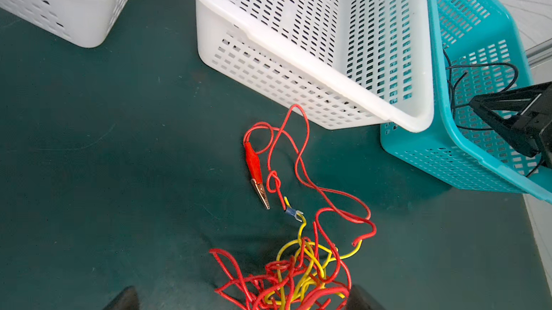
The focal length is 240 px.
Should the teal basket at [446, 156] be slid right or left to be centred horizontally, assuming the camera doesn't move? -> left
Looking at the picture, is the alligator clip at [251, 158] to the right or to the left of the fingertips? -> right
